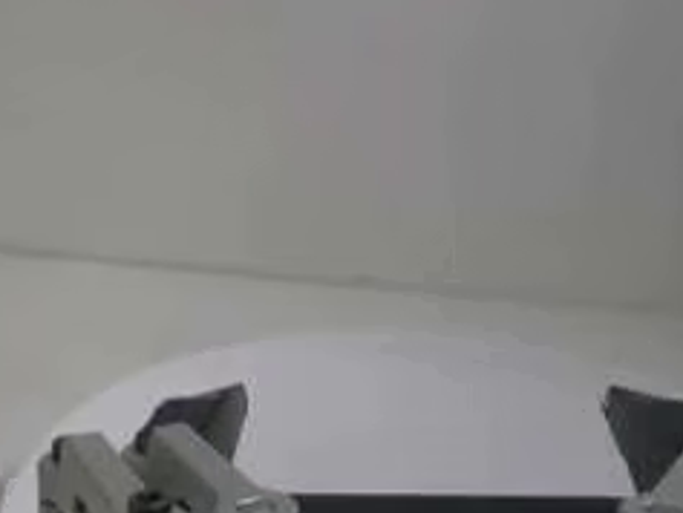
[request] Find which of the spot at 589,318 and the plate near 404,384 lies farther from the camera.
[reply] spot at 589,318
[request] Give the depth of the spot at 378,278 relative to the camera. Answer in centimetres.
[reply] 65.7
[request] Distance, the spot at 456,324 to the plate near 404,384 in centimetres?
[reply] 14.7
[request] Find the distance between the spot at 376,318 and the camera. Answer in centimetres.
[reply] 60.1
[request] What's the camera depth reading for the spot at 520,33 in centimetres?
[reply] 60.6
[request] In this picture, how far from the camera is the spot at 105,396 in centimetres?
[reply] 39.0
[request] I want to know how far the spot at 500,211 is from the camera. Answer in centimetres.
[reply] 64.3
